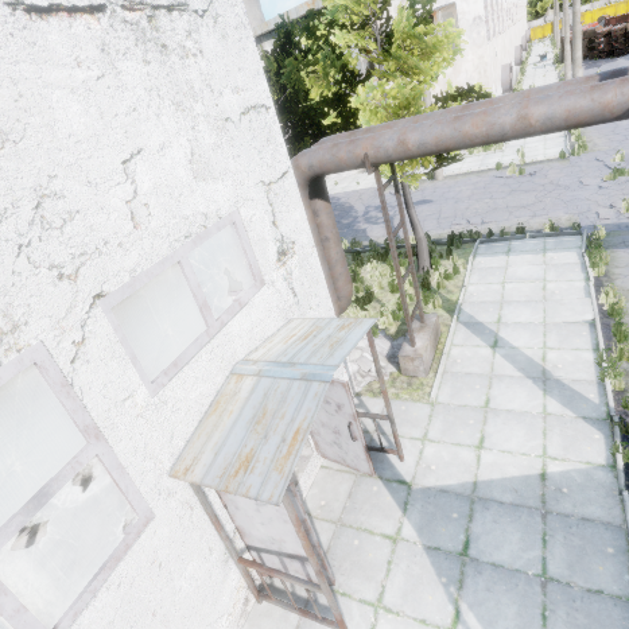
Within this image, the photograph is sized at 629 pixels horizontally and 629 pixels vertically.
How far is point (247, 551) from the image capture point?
6.60m

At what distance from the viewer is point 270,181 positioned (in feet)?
23.2

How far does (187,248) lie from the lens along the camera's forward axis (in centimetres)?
551

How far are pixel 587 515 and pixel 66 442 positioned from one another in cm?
1150

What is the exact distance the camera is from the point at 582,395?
27.4 ft

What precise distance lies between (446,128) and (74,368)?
636 centimetres

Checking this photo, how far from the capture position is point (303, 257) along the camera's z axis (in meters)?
8.04

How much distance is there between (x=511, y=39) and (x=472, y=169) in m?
28.8

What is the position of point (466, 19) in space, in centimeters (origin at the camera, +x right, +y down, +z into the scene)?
(846, -1650, 2319)

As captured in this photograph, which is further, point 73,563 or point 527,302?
point 527,302

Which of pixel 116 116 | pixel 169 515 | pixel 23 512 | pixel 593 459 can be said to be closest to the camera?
pixel 23 512

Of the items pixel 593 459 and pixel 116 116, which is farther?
pixel 593 459

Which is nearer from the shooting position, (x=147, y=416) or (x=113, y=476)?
(x=113, y=476)

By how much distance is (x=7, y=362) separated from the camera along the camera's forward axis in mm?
3694

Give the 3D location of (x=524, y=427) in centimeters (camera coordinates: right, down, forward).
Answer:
(381, 202, 810)

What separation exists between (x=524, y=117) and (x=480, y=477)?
5803 millimetres

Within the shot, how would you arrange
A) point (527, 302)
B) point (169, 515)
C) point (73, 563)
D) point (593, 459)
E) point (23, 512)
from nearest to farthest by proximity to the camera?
point (23, 512) → point (169, 515) → point (593, 459) → point (73, 563) → point (527, 302)

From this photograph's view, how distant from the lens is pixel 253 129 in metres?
6.67

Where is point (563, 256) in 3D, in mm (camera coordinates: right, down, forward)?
(7276, -1744, 12713)

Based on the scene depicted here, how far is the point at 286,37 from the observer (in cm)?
1186

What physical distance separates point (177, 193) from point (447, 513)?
6312 mm

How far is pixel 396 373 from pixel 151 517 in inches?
257

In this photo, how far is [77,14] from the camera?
161 inches
